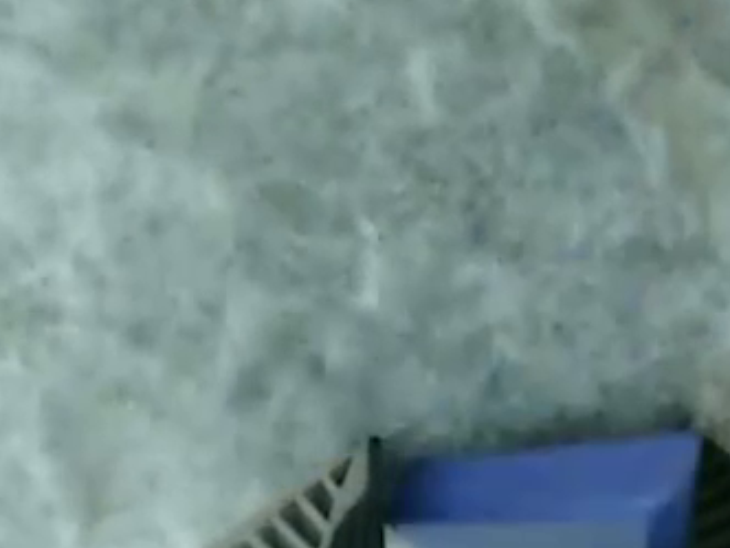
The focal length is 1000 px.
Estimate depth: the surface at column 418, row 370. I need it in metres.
0.107

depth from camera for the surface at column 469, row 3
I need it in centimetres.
8.8

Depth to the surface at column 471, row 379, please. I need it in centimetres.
10.7

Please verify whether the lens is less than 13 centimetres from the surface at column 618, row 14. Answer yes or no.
Yes

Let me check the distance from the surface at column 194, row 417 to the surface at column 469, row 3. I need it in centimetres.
5.4

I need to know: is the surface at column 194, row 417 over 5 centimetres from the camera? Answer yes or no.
Yes

